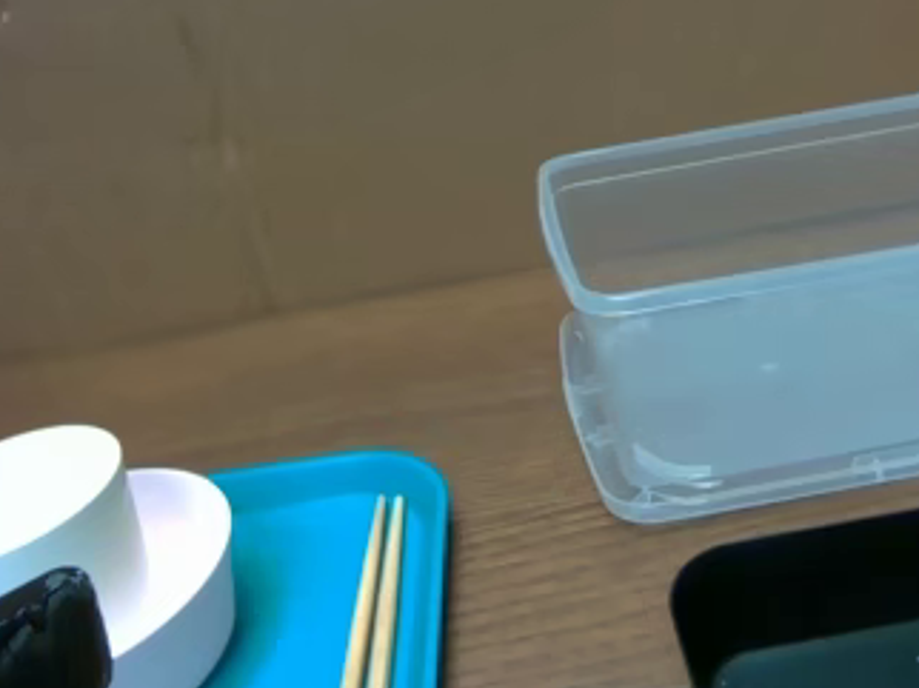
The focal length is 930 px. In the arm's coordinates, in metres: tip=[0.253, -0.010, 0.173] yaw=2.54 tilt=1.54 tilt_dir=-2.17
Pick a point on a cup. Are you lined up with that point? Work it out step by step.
Cup: pixel (47, 529)
Where the gripper would land if it went straight down: below the picture
Gap right in the picture ≈ -0.174 m
Gap up in the picture ≈ 0.156 m
Picture right, in the arm's axes = (cos(yaw), sin(yaw)) = (cos(2.54), sin(2.54)) = (-0.824, 0.566)
Picture up, in the arm's axes = (-sin(yaw), cos(yaw)) = (-0.566, -0.824)
Move = gap right × picture right + gap up × picture up = -0.174 × (-0.824, 0.566) + 0.156 × (-0.566, -0.824) = (0.055, -0.227) m
Goal = tip + move = (0.253, -0.010) + (0.055, -0.227) = (0.308, -0.237) m
Distance to move = √(0.055² + (-0.227)²) = 0.234 m
Lined up (within 0.02 m)? 0.234 ≥ 0.02, so no
